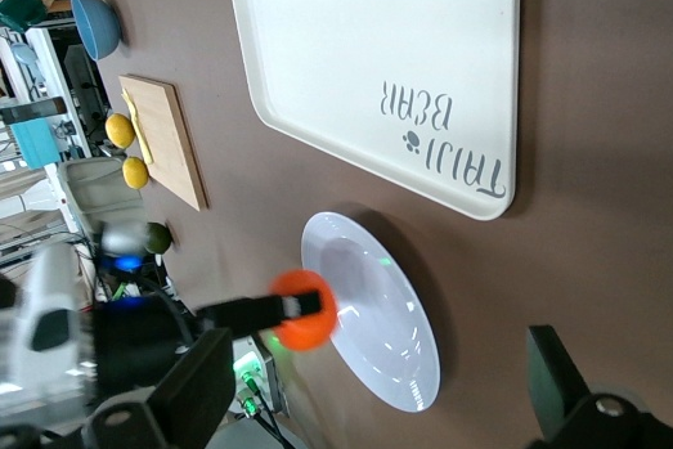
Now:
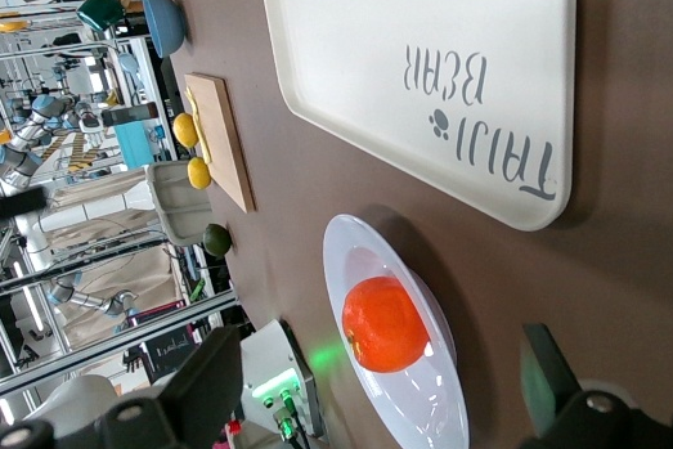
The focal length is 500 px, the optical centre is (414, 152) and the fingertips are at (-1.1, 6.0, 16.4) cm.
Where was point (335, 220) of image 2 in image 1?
[316, 217]
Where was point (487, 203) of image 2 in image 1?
[451, 201]
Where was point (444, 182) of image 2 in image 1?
[415, 185]
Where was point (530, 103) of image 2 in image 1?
[486, 131]
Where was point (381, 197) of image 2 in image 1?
[354, 196]
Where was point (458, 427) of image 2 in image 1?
[432, 370]
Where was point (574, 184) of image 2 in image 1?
[517, 186]
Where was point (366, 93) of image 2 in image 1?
[343, 113]
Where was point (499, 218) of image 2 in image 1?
[461, 211]
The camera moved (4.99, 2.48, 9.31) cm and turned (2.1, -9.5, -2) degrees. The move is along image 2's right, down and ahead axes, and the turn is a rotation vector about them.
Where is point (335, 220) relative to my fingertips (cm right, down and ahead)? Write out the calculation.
In image 1: (316, 217)
Lens distortion: small
Corrected for the turn = (316, 217) rotated by (-2.1, 9.5, 2) degrees = (397, 232)
Parallax in x = 397 - 335 = 62 px
Pixels from centre = 397 - 414 = -17 px
Depth = (focal length * move right - pixels from centre * move ahead) / parallax = (500 * 4.99 - (-17) * 9.31) / 62 = (2495 - (-158.27)) / 62 = 2653.27 / 62 = 42.8 cm
Right of the camera = (x - centre x) * depth / focal length = (335 - 414) * 42.8 / 500 = -6.8 cm
Down from the camera = (y - centre y) * depth / focal length = (220 - 152) * 42.8 / 500 = 5.8 cm
Offset = (right, down, depth) - fingertips = (-6.8, 5.8, 42.8) - (-1.1, 6.0, 16.4) = (-5.7, -0.2, 26.4) cm
Between the fingers? no
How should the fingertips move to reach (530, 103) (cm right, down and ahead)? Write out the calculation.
In image 1: (486, 131)
Lens distortion: small
Corrected for the turn = (486, 131) rotated by (-2.1, 9.5, 2) degrees = (574, 153)
Parallax in y = 153 - 103 = 50 px
Pixels from centre = 153 - 152 = 1 px
Depth = (focal length * move down - pixels from centre * move ahead) / parallax = (500 * 2.48 - 1 * 9.31) / 50 = (1240 - 9.31) / 50 = 1230.69 / 50 = 24.6 cm
Right of the camera = (x - centre x) * depth / focal length = (530 - 414) * 24.6 / 500 = 5.7 cm
Down from the camera = (y - centre y) * depth / focal length = (103 - 152) * 24.6 / 500 = -2.4 cm
Offset = (right, down, depth) - fingertips = (5.7, -2.4, 24.6) - (-1.1, 6.0, 16.4) = (6.8, -8.4, 8.2) cm
Between the fingers? no
